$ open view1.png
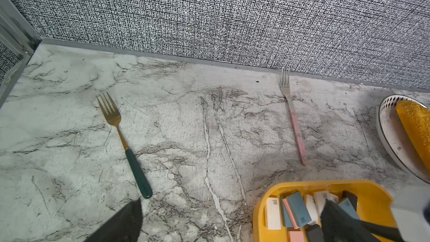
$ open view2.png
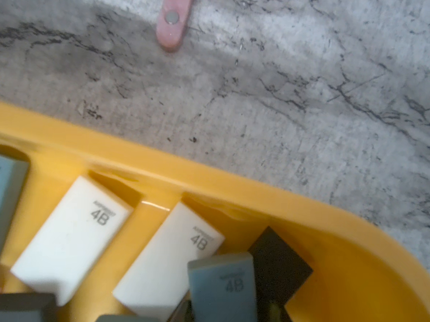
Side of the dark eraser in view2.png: left.
